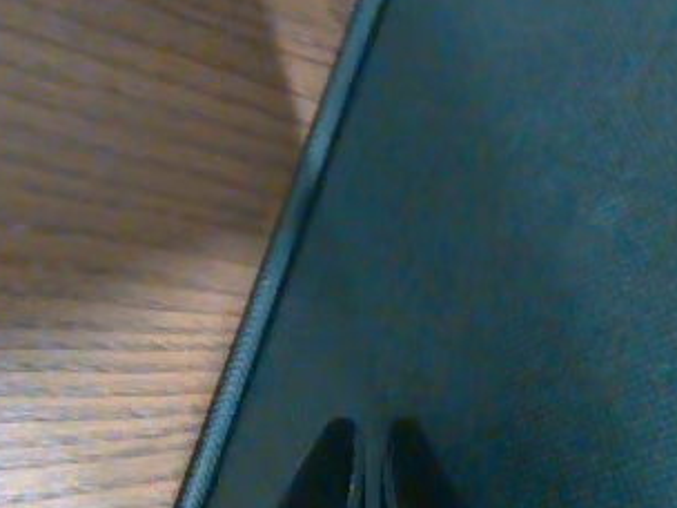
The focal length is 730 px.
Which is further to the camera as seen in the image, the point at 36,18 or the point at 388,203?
the point at 388,203

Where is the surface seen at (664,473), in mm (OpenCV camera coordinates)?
(33, 22, 74)

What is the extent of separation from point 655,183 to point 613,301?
1.4 cm

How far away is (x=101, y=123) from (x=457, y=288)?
0.053 metres

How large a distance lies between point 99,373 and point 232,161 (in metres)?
0.037

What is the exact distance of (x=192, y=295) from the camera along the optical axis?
11.7cm

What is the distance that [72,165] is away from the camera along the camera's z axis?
9.7cm

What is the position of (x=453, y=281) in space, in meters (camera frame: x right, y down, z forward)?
(0.015, 0.004, 0.096)

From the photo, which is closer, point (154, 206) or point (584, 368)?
point (584, 368)

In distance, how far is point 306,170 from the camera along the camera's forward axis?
0.123 m

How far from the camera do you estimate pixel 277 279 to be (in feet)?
0.411

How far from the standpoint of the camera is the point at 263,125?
4.54 inches

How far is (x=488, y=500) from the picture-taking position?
0.286ft

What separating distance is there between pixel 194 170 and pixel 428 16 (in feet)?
0.140

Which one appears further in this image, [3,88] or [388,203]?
[388,203]

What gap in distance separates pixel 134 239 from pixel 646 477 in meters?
0.074

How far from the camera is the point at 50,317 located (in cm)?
10.2

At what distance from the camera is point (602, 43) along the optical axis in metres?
0.086

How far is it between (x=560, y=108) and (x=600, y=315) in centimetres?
2.6

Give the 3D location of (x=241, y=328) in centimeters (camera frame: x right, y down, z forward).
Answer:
(-1.6, 1.2, 12.6)

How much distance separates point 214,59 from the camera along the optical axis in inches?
4.15
